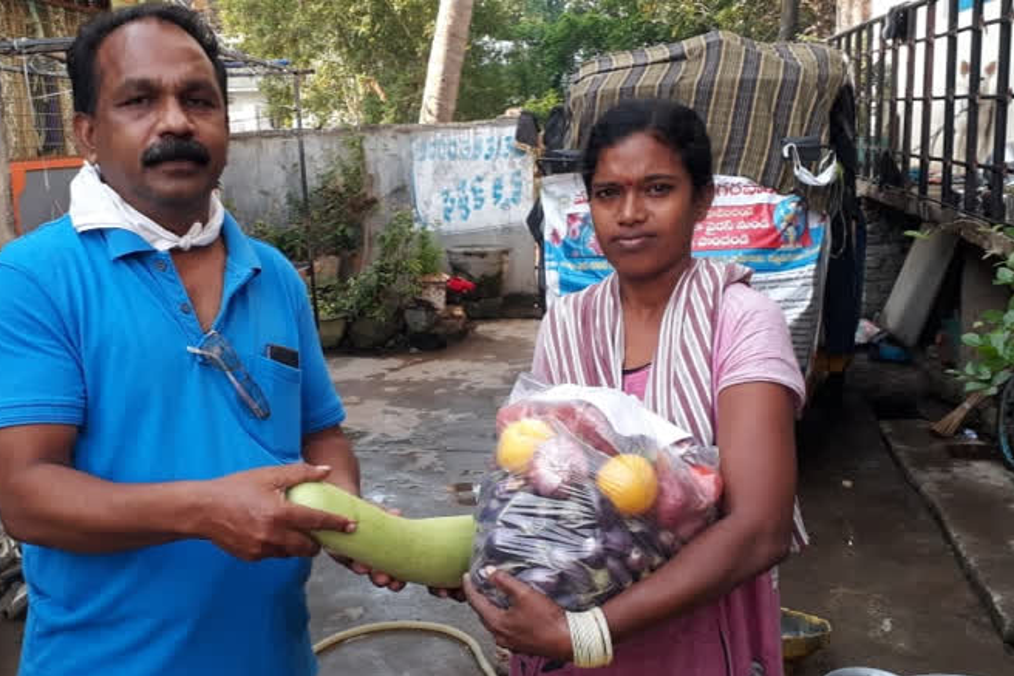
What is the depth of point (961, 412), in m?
6.270
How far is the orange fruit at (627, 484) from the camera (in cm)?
134.8
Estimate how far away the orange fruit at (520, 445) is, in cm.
140.2
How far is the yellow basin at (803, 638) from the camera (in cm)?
361.9
